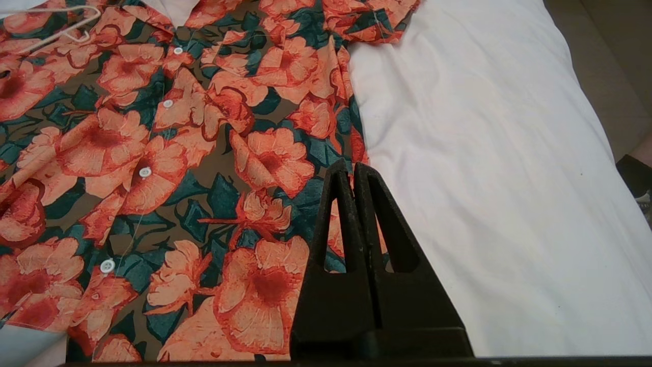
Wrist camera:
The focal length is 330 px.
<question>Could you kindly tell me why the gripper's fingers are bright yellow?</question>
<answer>They're actually black, not yellow.</answer>
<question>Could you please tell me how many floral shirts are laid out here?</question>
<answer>Just one shirt.</answer>
<question>The shirt located at [178, 179] or pixel [555, 235]: which one is farther away from the camera?</question>
<answer>the shirt located at [178, 179]</answer>
<question>Can you see whether pixel [526, 173] or pixel [458, 84] is farther from the camera?</question>
<answer>pixel [458, 84]</answer>
<question>closer to camera: pixel [486, 268] or pixel [51, 216]?</question>
<answer>pixel [486, 268]</answer>
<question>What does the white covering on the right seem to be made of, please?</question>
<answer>It seems to be fabric.</answer>
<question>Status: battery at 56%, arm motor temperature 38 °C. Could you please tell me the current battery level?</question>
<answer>The battery is at 56%.</answer>
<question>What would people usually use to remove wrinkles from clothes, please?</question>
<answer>An iron or a steamer.</answer>
